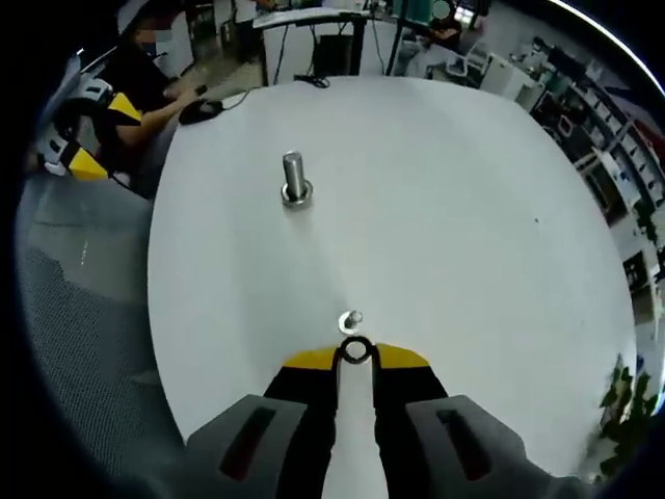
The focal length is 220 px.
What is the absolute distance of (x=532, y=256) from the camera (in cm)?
24.4

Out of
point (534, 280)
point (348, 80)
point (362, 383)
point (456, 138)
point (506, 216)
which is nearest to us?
point (362, 383)

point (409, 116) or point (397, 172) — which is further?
point (409, 116)

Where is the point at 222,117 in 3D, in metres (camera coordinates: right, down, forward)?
(-0.242, -0.253, 0.322)

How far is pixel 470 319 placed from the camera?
0.202 metres

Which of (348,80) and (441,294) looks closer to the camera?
(441,294)

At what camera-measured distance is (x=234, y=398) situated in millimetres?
151

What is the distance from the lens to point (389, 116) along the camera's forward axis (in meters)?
0.341

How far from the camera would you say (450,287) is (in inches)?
8.50

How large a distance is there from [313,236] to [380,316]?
106 millimetres

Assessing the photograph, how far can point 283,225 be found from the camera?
0.760 ft

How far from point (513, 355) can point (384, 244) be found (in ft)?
0.701

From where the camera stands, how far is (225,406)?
0.476ft

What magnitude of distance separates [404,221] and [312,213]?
105mm

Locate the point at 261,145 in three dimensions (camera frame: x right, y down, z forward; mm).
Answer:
(-129, -154, 286)

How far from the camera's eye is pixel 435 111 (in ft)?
1.232

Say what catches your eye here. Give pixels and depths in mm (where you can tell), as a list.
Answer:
- person [145, 78]
- thin threaded stud [351, 320]: 140 mm
- small dark metal washer [355, 350]
- white round table [468, 239]: 243 mm

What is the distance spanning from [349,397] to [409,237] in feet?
0.579
